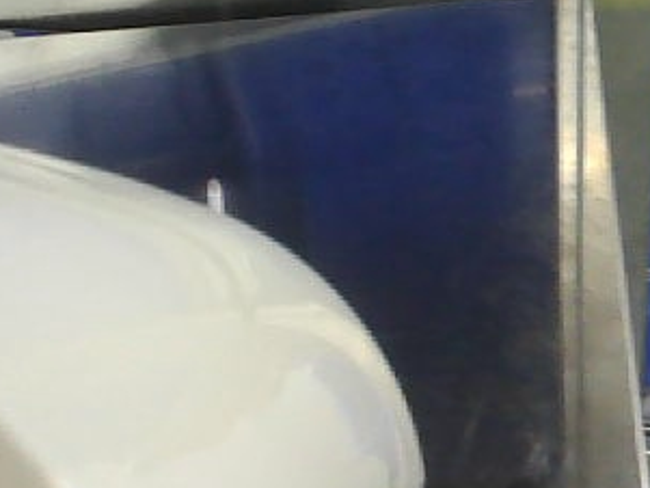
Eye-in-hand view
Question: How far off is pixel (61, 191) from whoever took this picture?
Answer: ~11.2cm

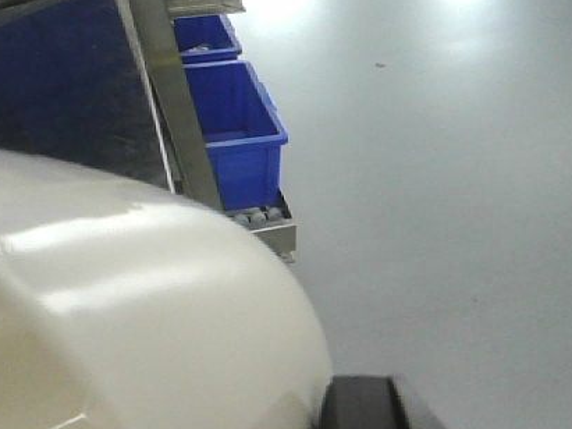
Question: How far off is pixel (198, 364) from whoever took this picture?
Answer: ~8.9cm

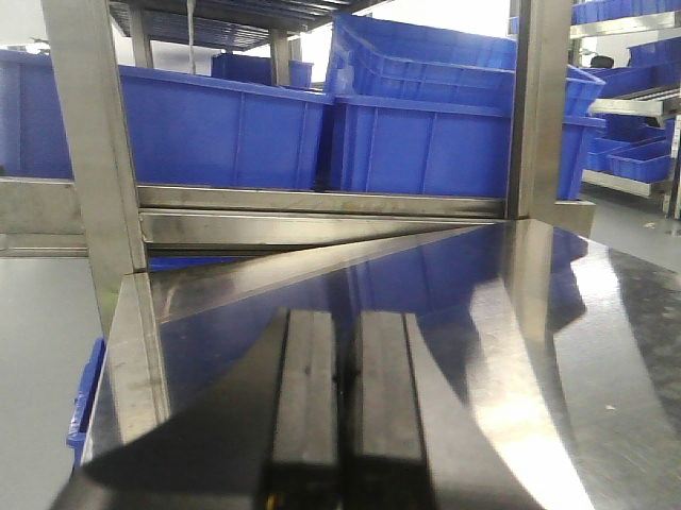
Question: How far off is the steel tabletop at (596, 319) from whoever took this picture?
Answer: ~48.2cm

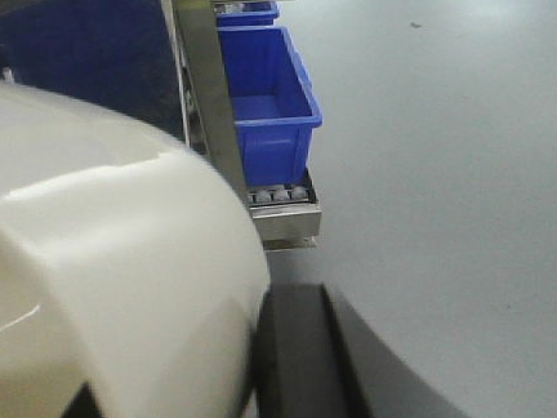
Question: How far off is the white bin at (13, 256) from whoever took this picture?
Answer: ~7.2cm

